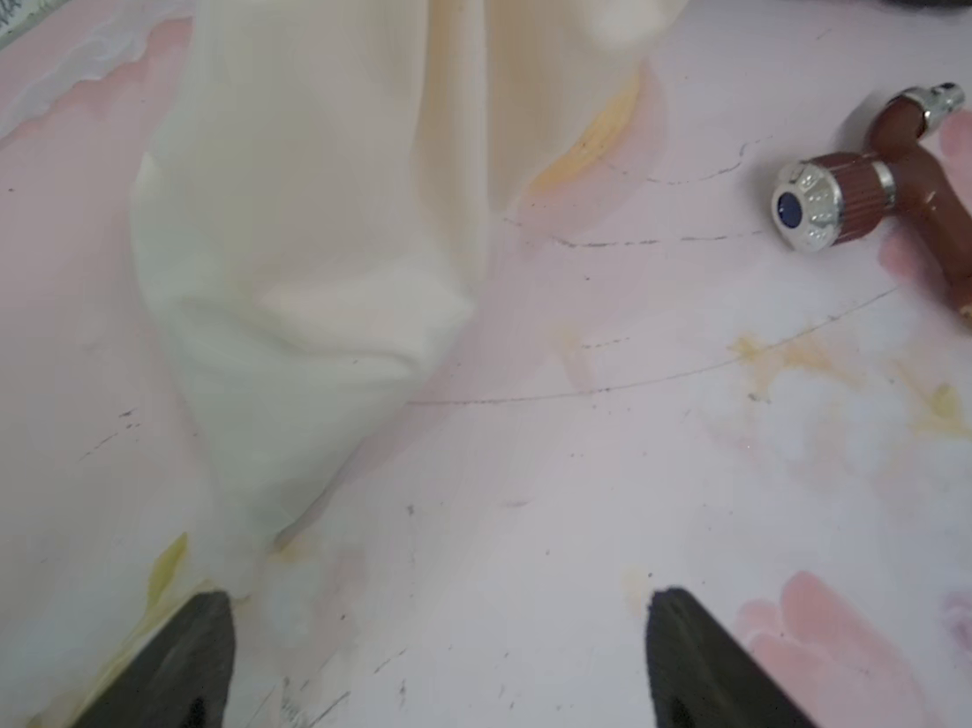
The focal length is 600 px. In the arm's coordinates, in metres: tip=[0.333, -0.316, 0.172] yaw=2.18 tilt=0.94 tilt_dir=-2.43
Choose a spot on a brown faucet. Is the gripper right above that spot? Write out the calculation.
Brown faucet: pixel (835, 193)
Where the gripper would land: (499, 614)
Offset right in the image ≈ 0.148 m
Offset up in the image ≈ 0.144 m
Image right, in the arm's axes = (cos(yaw), sin(yaw)) = (cos(2.18), sin(2.18)) = (-0.572, 0.820)
Image up, in the arm's axes = (-sin(yaw), cos(yaw)) = (-0.820, -0.572)
Move = offset right × image right + offset up × image up = 0.148 × (-0.572, 0.820) + 0.144 × (-0.820, -0.572) = (-0.203, 0.039) m
Target = tip + move = (0.333, -0.316) + (-0.203, 0.039) = (0.130, -0.277) m
Length of the move = √((-0.203)² + 0.039²) = 0.207 m
Lined up (within 0.02 m)? 0.207 ≥ 0.02, so no
